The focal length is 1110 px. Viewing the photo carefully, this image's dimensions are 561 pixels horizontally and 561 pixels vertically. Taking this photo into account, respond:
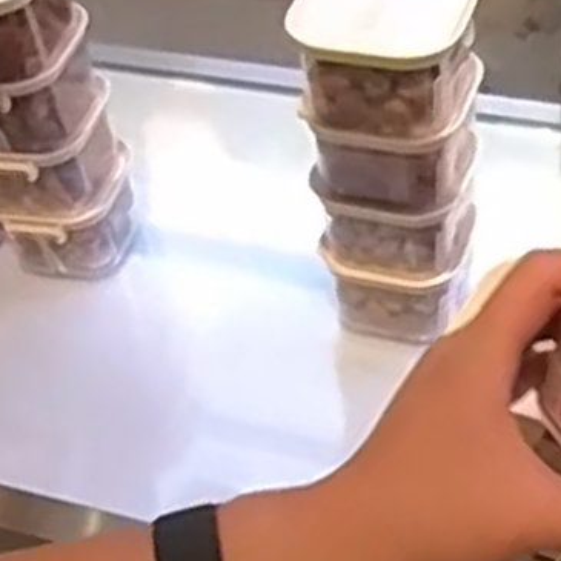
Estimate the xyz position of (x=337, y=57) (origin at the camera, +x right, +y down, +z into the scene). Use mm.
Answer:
(37, -140, 719)

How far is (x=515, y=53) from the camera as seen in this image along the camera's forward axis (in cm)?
133.1

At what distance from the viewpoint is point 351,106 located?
738 mm

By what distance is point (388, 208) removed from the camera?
79.1cm

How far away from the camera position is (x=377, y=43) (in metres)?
0.713

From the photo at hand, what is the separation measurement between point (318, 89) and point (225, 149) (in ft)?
1.328

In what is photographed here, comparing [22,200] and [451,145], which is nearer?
[451,145]

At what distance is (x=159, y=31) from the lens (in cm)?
153.4

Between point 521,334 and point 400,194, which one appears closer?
point 521,334

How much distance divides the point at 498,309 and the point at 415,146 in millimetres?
376

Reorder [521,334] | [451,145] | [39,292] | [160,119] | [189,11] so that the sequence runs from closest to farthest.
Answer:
[521,334] < [451,145] < [39,292] < [160,119] < [189,11]

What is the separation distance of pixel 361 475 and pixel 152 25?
1222 millimetres

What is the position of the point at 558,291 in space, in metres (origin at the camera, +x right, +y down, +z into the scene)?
(0.095, 0.004, 0.375)

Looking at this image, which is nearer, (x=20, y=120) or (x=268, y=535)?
(x=268, y=535)

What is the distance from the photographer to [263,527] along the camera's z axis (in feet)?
1.327

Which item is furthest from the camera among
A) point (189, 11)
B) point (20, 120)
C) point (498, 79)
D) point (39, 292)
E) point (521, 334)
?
point (189, 11)

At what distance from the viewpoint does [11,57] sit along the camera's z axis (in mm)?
839

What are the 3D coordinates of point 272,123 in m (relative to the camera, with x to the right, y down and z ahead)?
(-0.006, -0.154, 1.125)

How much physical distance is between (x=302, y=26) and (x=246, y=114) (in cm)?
40.1

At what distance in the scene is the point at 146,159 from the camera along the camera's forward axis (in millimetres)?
1144

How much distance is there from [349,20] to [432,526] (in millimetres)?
428

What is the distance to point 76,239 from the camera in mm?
943

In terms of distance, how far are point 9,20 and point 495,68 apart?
69.1 centimetres
